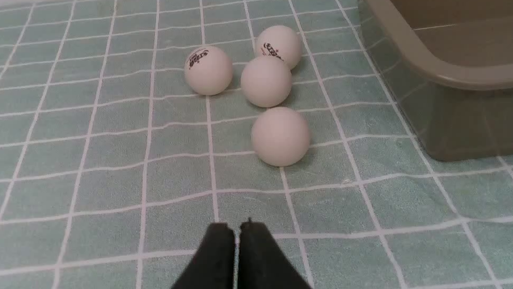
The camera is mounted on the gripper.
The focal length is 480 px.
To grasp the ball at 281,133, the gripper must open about 0.04 meters.
